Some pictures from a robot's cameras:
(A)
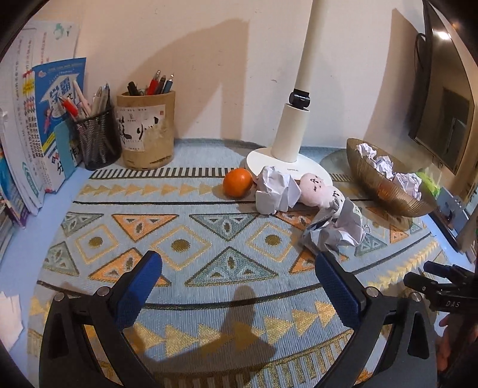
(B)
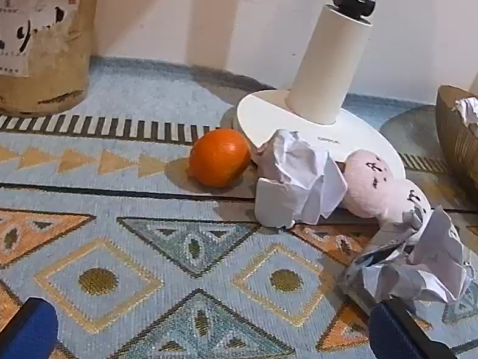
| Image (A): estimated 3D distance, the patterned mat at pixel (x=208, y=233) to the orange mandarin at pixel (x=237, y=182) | 0.071 metres |
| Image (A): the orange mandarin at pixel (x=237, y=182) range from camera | 0.222 metres |
